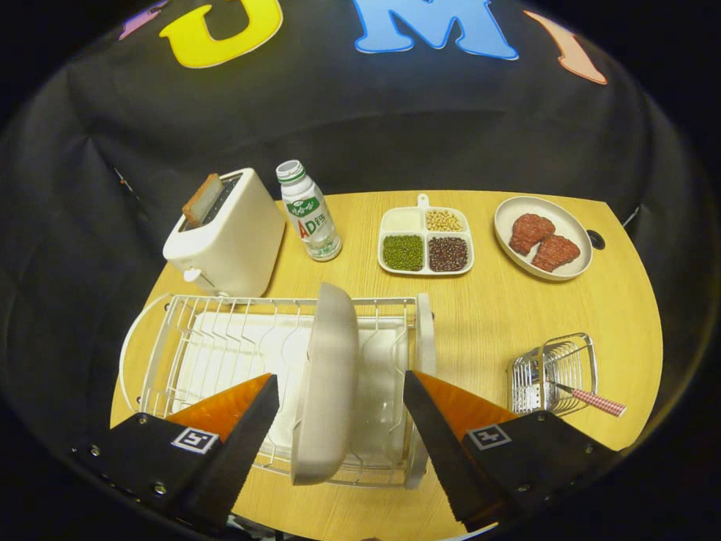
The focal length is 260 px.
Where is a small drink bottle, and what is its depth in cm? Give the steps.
Location: (309, 212)
Opposite edges: (289, 218), (326, 203)
Apparent size = sqrt((326 - 289)**2 + (218 - 203)**2) = 40 px
Real size ~ 5.6 cm
Distance from the camera = focal length * real size / apparent size = 260 * 5.6 / 40 = 36.4 cm
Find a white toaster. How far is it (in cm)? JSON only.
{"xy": [227, 234], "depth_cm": 31.7}
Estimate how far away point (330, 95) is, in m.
0.379
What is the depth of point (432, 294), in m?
0.357
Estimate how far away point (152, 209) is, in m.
0.624
